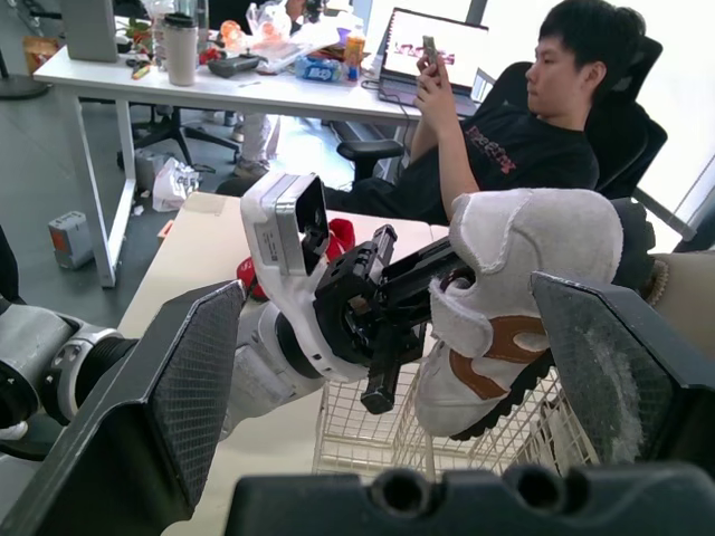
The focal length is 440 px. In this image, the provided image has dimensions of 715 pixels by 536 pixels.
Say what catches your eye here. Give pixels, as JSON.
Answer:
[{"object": "white-and-brown shoe", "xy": [525, 268]}]

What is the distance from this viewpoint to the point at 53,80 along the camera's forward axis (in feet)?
3.38

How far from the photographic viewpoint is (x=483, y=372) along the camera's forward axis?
0.18 metres

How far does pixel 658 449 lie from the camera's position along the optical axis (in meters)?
0.06

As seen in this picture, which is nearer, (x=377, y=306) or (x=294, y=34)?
(x=377, y=306)

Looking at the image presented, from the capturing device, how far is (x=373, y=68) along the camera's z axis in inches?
56.93

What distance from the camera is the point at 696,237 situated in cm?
91.1

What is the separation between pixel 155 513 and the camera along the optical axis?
6.7 cm

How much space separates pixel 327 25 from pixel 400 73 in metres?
0.29

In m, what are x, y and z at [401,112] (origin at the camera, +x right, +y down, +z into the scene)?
(0.124, -0.433, 1.221)

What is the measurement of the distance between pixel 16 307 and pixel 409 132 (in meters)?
1.08

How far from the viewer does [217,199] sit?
68.4 centimetres

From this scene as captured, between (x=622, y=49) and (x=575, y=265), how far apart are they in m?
0.97

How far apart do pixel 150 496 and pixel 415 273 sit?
15.1 cm

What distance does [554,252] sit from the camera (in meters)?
0.15

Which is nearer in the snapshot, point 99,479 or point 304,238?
point 99,479

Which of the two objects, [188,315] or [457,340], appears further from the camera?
[457,340]

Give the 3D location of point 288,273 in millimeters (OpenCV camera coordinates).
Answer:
(-33, 3, 212)
